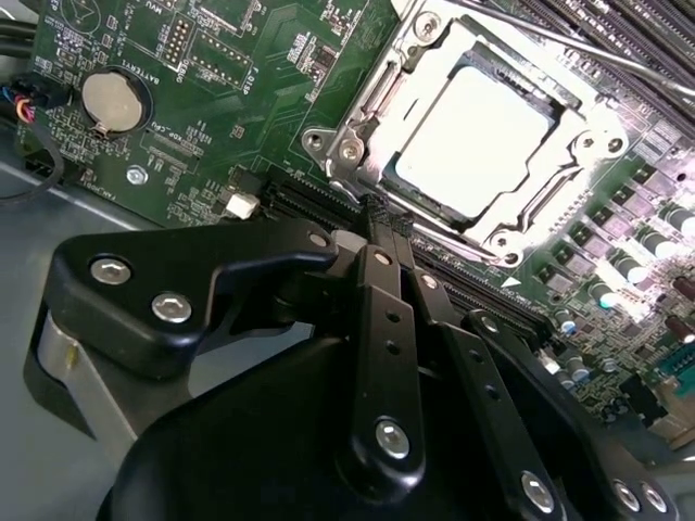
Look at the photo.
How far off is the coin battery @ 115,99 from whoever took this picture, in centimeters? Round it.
roughly 14cm

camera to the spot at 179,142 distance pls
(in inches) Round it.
roughly 6in

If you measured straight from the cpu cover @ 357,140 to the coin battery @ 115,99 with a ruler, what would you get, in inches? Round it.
roughly 3in

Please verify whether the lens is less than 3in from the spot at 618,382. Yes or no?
no

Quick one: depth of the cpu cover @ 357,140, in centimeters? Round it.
roughly 15cm

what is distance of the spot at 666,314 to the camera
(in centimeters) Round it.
roughly 19cm

